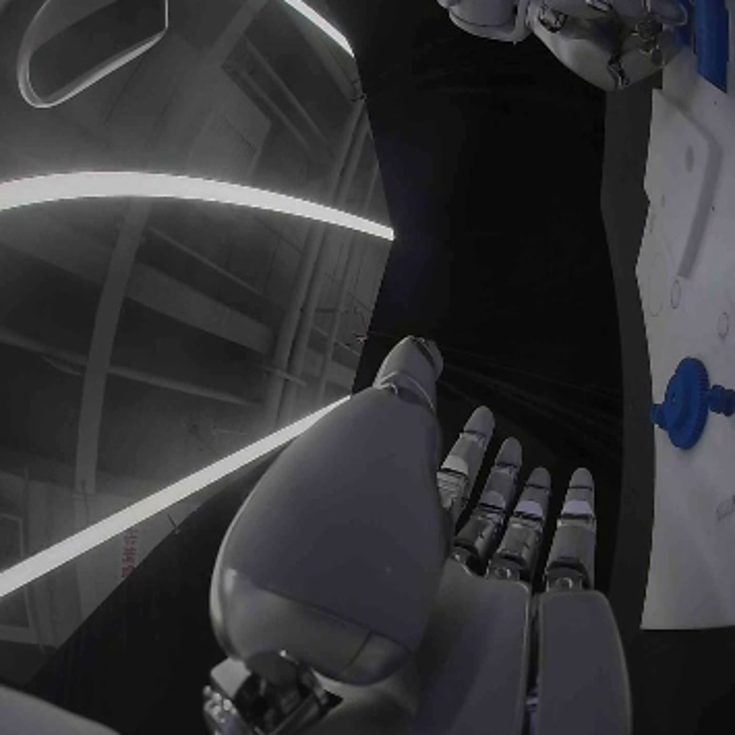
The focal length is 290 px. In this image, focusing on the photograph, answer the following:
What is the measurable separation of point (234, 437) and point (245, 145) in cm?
189.8

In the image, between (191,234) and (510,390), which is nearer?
(510,390)

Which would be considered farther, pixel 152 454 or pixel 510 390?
pixel 152 454

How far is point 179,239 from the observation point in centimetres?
168.6

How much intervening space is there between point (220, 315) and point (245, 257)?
0.465m

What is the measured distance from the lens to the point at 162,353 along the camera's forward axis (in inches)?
68.03

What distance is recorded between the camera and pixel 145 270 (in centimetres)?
143.9

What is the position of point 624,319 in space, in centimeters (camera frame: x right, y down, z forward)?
(41.2, -6.8, 33.7)

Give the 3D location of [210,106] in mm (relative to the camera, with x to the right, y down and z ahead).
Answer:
(-1166, -1536, 1567)

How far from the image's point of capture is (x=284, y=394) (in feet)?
7.047

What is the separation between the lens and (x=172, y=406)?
6.091ft

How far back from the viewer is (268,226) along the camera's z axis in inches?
84.56

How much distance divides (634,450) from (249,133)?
8.408ft

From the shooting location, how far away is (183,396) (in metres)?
1.908

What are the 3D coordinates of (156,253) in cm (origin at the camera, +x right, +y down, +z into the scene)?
(-146.4, -64.4, 159.4)

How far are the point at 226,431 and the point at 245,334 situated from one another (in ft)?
2.297

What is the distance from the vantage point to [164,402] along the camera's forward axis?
1.808 metres

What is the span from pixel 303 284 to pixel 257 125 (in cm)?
113.6

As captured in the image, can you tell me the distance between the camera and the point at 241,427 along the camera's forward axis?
7.431 ft

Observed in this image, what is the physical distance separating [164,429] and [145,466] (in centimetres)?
28.9
